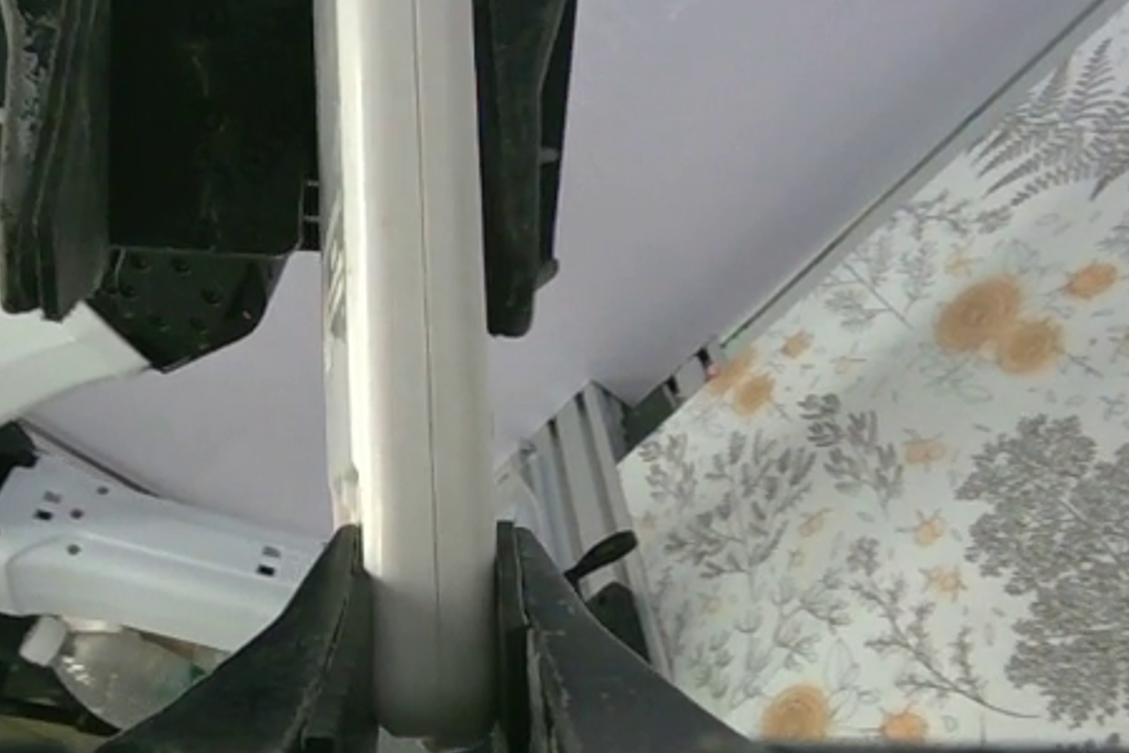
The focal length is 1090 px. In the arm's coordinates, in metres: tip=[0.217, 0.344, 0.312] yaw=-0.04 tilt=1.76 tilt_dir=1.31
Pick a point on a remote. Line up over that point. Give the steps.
Remote: at (400, 302)
Where the gripper would land: (438, 547)
Error right in the picture ~ 0.027 m, ignoring height (the point only appears left of the landing spot because of the viewpoint)
Error up in the picture ~ -0.001 m
Picture right, in the arm's axes = (cos(yaw), sin(yaw)) = (cos(-0.04), sin(-0.04)) = (0.999, -0.040)
Picture up, in the arm's axes = (-sin(yaw), cos(yaw)) = (0.040, 0.999)
Move = error right * picture right + error up * picture up = 0.027 * (0.999, -0.040) + (-0.001) * (0.040, 0.999) = (0.027, -0.002) m
Goal = tip + move = (0.217, 0.344) + (0.027, -0.002) = (0.244, 0.342) m
Length of the move = sqrt(0.027**2 + (-0.002)**2) = 0.027 m
Lined up before moving (within 0.02 m)? 0.027 >= 0.02, so no
